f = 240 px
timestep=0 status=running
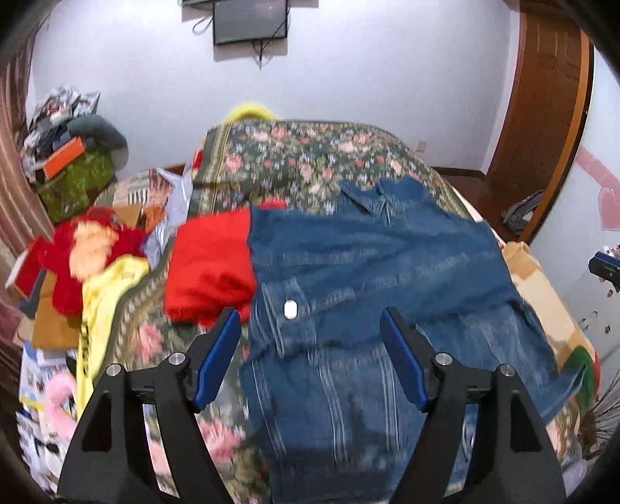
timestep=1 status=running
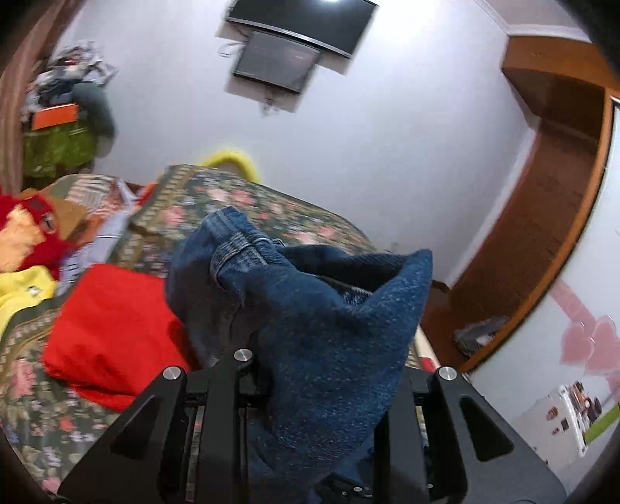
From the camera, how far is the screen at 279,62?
Its depth is about 90.5 cm.

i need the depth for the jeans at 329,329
6.4 cm or so.

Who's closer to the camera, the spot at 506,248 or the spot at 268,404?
Should be the spot at 268,404.

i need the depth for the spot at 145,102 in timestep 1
92.1 cm, roughly.

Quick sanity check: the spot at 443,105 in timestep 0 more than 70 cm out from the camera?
yep

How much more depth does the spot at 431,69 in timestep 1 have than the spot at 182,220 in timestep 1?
59.7 cm, approximately.

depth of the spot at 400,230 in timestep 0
Roughly 38.7 cm from the viewpoint.

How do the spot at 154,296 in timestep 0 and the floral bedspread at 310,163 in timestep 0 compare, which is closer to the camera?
Pretty sure it's the spot at 154,296 in timestep 0.

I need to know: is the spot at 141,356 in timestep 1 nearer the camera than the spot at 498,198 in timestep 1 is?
yep

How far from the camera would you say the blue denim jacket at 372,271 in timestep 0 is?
Its depth is about 33.2 cm.

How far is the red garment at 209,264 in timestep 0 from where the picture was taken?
Somewhere near 31.3 cm.

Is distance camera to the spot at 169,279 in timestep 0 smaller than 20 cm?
nope

